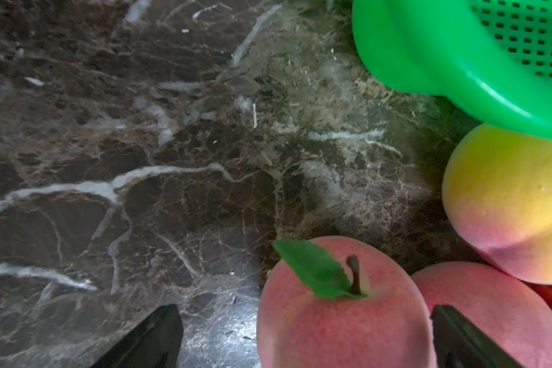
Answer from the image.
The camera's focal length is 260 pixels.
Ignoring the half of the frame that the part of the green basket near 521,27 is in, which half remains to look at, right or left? left
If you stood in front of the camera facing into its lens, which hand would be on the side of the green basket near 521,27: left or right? left
